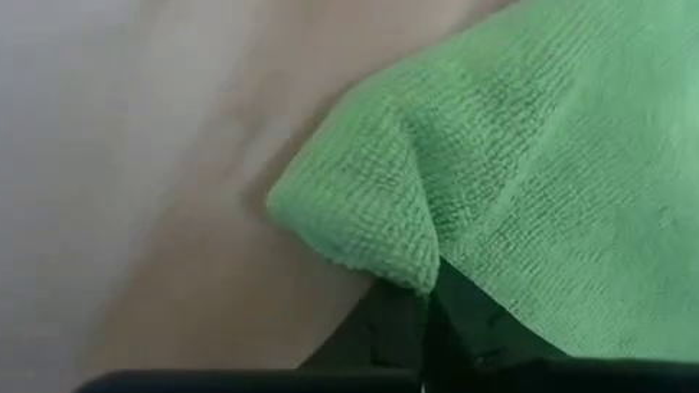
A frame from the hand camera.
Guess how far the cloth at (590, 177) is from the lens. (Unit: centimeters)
about 12.1 centimeters

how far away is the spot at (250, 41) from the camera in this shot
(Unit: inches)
about 3.8 inches

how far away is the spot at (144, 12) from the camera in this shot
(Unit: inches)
about 3.4 inches

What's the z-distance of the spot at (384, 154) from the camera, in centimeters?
about 9.1 centimeters

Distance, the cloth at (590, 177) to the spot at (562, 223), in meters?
about 0.015 meters

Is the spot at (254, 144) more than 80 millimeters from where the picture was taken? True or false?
true

